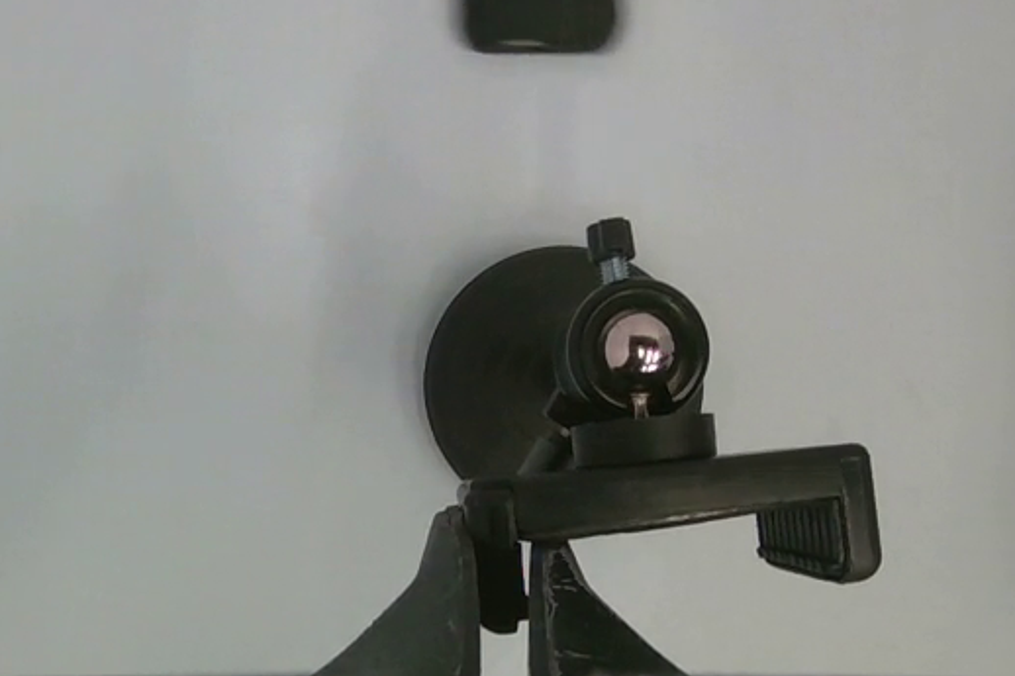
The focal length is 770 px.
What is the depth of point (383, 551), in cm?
31.9
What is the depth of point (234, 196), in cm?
32.3
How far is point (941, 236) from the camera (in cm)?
34.3
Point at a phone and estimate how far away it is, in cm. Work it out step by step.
Position in the image: (528, 2)
Opposite edges: (463, 2), (614, 2)
Size in pixels = 614 - 463 = 151 px
Real size ≈ 6.6 cm
Distance from the camera = focal length * real size / size in pixels = 770 * 6.6 / 151 = 33.7 cm
